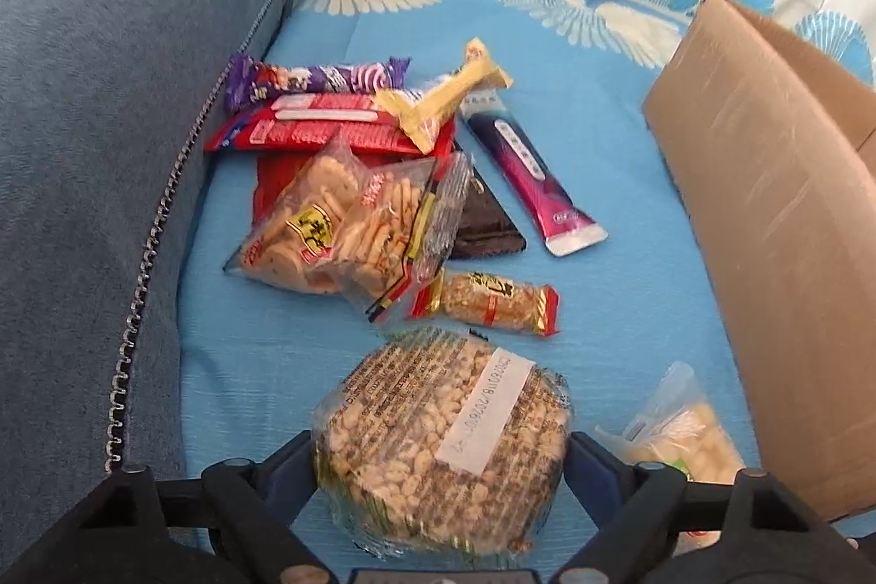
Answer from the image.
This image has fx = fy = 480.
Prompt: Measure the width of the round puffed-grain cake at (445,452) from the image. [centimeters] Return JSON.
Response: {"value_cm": 7}

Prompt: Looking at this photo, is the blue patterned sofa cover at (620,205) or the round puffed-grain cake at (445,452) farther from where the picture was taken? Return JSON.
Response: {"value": "blue patterned sofa cover"}

